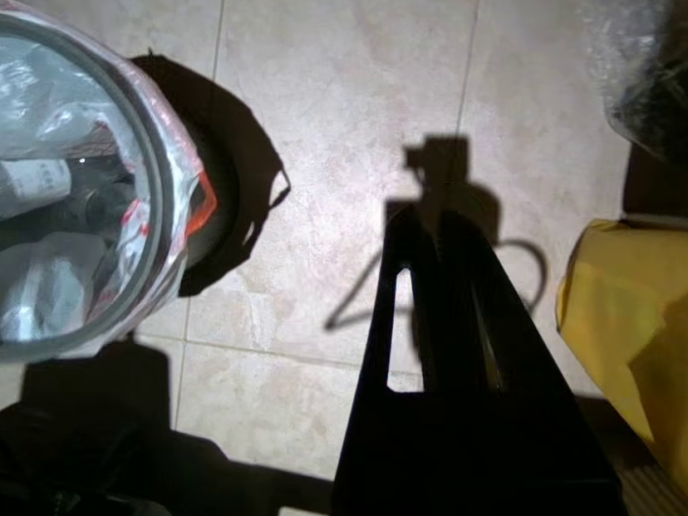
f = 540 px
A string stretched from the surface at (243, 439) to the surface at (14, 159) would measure 44.1 centimetres.
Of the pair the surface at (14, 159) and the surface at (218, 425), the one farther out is the surface at (218, 425).
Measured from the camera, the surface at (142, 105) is 37.9 centimetres away.
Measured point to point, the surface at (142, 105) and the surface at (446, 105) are 37.1 centimetres apart.
